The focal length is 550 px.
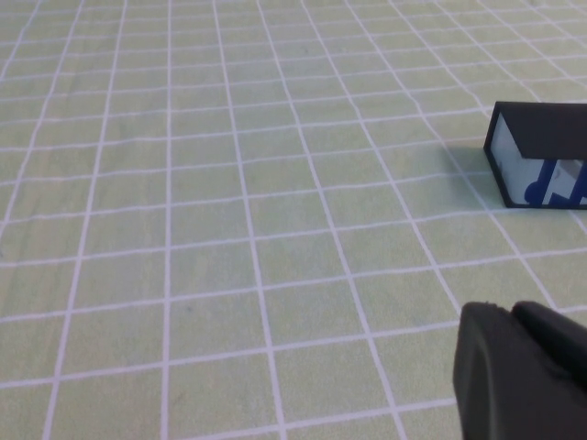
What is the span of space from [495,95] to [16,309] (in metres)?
0.379

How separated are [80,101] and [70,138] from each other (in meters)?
0.059

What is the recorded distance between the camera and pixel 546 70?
48.6 centimetres

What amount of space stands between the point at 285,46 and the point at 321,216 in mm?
260

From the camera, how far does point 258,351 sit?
0.263 m

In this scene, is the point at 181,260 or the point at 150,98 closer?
the point at 181,260

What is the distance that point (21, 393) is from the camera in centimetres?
24.7

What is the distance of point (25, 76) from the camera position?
49.1 centimetres

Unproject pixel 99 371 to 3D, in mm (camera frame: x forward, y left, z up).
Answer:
(256, 87, -66)

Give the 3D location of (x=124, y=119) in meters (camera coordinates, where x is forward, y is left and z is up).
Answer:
(0.432, 0.129, 0.085)

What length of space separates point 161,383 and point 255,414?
4.6 cm

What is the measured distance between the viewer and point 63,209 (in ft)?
1.138

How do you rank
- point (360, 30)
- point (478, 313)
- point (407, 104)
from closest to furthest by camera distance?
point (478, 313) → point (407, 104) → point (360, 30)

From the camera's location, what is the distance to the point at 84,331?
0.898 feet

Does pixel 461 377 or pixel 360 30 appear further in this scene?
pixel 360 30

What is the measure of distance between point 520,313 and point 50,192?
0.325 meters

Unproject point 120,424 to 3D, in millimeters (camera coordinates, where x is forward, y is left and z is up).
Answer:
(235, 71, -83)

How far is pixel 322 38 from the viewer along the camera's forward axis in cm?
54.7

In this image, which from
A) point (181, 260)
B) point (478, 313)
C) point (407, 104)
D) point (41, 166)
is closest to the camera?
point (478, 313)

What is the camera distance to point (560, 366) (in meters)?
0.087

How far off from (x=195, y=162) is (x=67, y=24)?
31.0 centimetres

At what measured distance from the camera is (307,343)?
266 mm

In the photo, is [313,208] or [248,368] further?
[313,208]
